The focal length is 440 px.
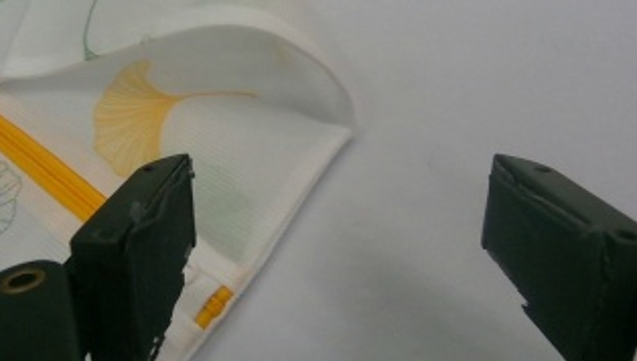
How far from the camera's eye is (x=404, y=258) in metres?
0.140

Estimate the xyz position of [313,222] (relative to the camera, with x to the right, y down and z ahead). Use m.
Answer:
(-0.002, 0.013, 0.146)

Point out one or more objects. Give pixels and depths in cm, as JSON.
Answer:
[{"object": "zipper", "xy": [13, 153], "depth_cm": 16.2}, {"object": "cloth", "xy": [165, 106], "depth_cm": 16.9}]

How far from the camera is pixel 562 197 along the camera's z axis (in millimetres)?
79

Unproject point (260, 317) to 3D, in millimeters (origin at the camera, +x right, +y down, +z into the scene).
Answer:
(-17, 40, 132)

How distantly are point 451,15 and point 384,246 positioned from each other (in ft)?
0.361

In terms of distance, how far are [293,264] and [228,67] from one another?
88mm

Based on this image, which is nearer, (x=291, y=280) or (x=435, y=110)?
(x=291, y=280)

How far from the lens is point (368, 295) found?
0.135 metres

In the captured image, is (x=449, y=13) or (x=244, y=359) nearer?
(x=244, y=359)

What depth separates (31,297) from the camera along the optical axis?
6.0cm

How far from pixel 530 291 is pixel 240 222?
8.9 centimetres

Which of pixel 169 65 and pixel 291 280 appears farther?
pixel 169 65

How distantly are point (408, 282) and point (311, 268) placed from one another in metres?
0.030

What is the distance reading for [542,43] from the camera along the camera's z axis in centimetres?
18.0

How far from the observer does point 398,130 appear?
0.162m

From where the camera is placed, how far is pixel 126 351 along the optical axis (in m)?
0.069

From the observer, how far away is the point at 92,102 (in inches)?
6.77
